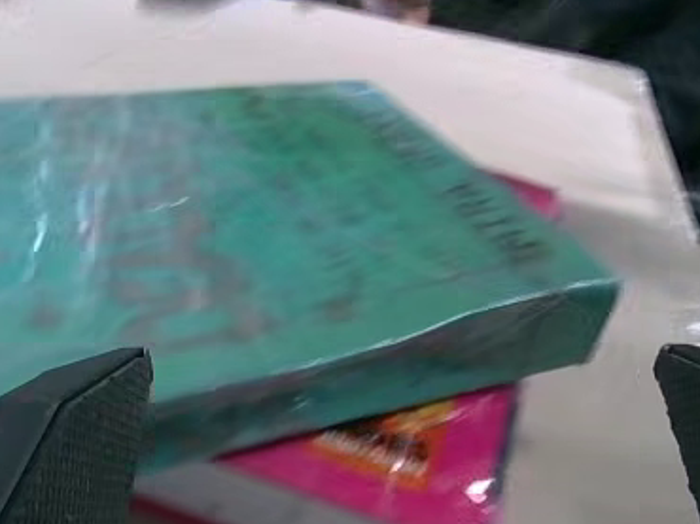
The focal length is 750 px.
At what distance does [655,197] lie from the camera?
0.420 meters

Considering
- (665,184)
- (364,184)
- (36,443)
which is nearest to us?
(36,443)

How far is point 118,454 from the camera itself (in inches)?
3.45

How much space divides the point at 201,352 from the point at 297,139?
0.429 feet

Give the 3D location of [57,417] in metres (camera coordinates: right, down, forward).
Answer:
(-0.029, 0.015, 0.072)

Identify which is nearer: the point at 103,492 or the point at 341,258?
the point at 103,492

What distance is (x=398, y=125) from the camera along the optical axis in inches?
11.70

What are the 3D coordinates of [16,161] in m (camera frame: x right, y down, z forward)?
(-0.103, -0.031, 0.231)

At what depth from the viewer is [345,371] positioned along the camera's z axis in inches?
6.77

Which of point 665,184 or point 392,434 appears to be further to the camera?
point 665,184

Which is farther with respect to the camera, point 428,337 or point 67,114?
point 67,114

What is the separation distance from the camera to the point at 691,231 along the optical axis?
14.99 inches

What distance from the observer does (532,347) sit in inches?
7.95

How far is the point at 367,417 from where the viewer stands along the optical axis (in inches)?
7.25

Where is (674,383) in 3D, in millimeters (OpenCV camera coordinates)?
(45, 17, 102)

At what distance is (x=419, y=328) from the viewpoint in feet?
0.596

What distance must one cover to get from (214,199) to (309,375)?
0.082m

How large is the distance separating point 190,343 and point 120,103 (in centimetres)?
14.6

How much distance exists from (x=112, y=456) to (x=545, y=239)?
168mm

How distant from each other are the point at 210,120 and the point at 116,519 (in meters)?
0.213

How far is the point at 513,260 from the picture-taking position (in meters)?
0.214

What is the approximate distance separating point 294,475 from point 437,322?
51 mm

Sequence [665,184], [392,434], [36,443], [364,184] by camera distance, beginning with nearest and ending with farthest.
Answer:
[36,443] < [392,434] < [364,184] < [665,184]
